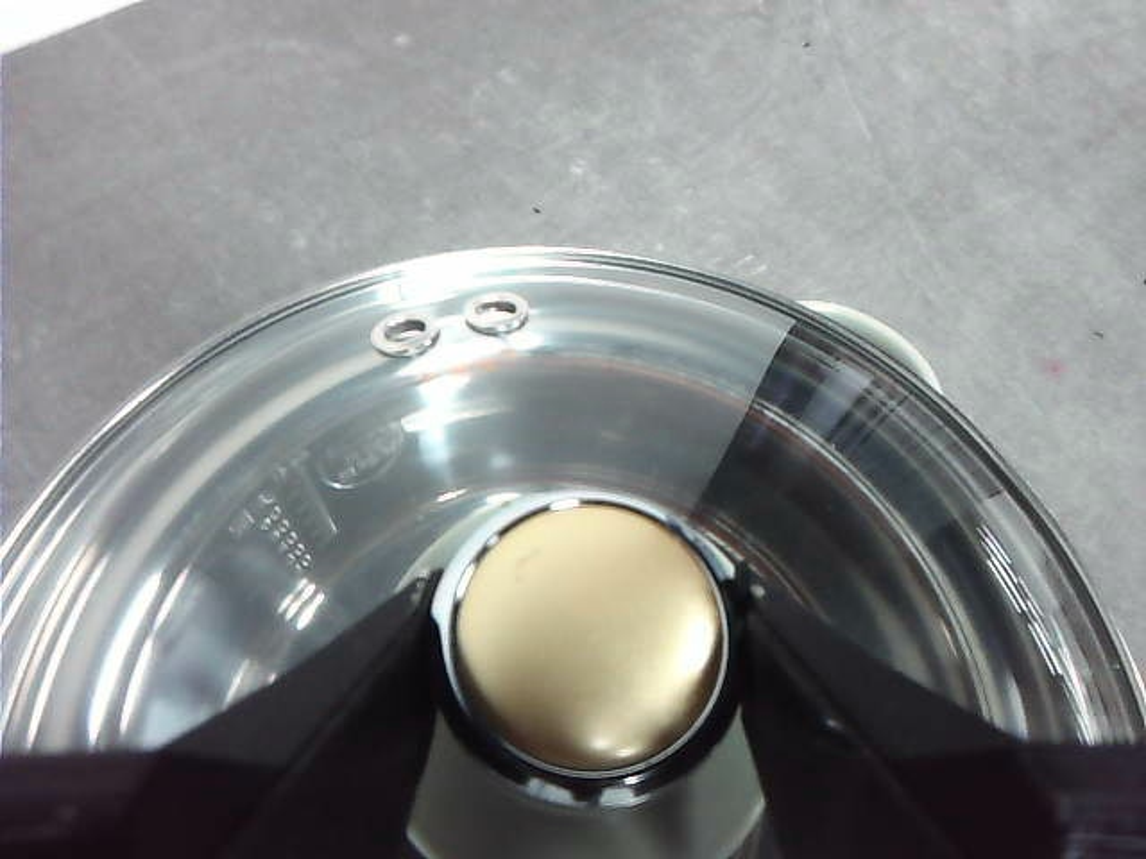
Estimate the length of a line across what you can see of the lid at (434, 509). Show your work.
Actual size ≈ 19.3 cm
Edge pixels: (33, 509), (1039, 509)
Size in the image = 1039 - 33 = 1006 px
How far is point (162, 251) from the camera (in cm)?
41.6
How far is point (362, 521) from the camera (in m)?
0.184
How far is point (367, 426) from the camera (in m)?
0.182
